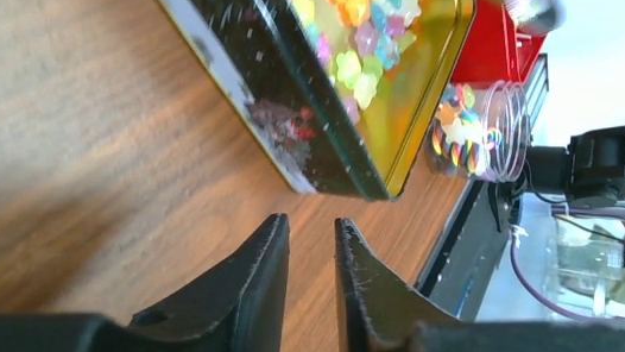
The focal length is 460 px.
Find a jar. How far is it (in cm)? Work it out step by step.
Location: (478, 138)
Edges: (471, 177), (486, 83)
Apparent size = √((486 - 471)² + (177 - 83)²) = 95 px
Physical size ≈ 7.9 cm
Depth = focal length · physical size / apparent size = 460 · 7.9 / 95 = 38.3 cm
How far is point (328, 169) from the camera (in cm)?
20.4
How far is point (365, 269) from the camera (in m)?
0.098
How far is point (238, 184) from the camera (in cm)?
20.5
